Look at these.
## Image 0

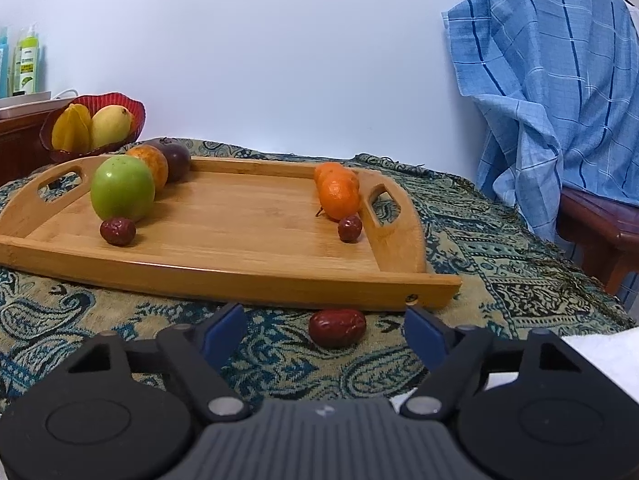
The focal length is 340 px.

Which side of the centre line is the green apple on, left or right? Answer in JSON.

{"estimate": "left"}

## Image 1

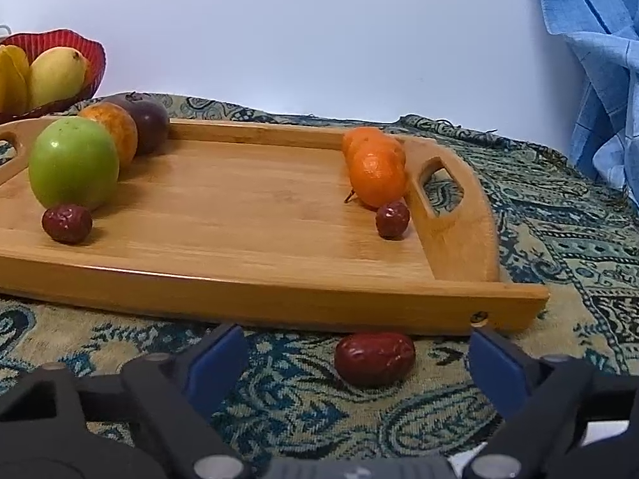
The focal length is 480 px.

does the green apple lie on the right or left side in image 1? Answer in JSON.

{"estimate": "left"}

